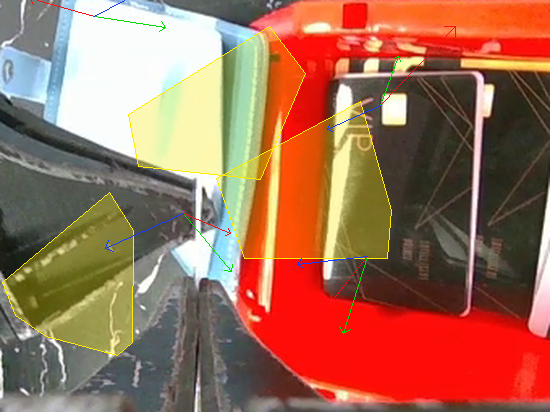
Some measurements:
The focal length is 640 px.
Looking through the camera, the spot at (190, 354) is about 9.7 cm away.
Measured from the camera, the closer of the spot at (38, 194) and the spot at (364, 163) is the spot at (38, 194).
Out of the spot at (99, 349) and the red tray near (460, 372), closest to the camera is the red tray near (460, 372).
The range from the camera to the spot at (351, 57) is 23.8 cm.
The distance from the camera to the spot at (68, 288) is 21.1 cm.
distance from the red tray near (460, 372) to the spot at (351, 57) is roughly 11.6 cm
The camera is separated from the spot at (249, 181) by 21.8 cm.
